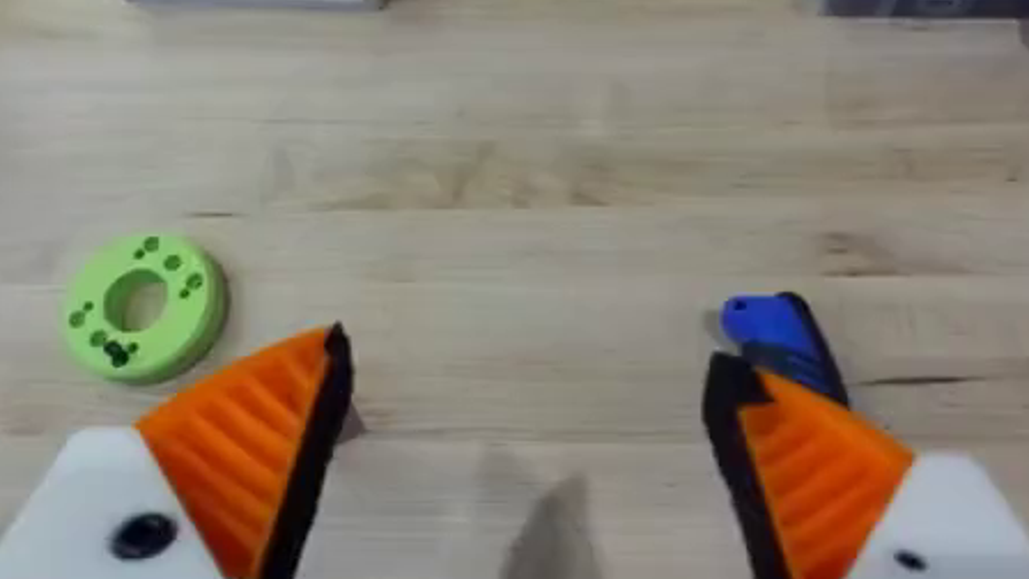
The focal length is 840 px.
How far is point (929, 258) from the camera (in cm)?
44.9
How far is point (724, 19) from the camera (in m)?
0.516
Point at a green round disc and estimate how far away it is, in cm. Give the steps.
Location: (132, 354)
Edge pixels: (65, 309), (226, 309)
Size in pixels = 226 - 65 = 161 px
True size: about 9.1 cm
Distance from the camera = focal length * true size / size in pixels = 840 * 9.1 / 161 = 47.5 cm
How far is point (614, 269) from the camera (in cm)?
46.6
